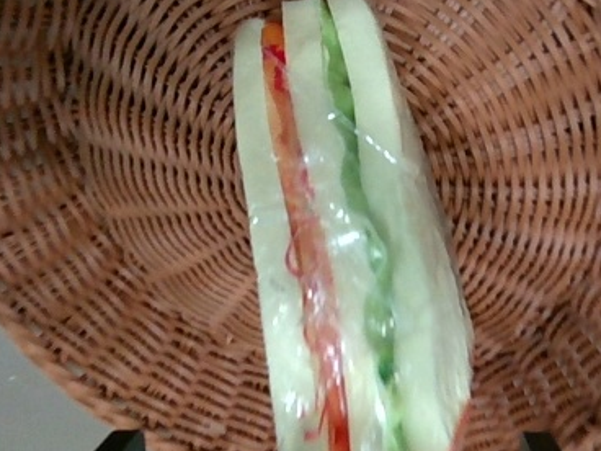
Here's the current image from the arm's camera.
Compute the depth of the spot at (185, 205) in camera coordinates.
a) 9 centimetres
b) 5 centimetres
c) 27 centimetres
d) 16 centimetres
c

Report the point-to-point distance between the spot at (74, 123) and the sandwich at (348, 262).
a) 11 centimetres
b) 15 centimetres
b

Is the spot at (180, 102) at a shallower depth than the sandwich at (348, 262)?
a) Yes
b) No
b

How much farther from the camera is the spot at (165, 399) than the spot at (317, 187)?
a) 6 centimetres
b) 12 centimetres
b

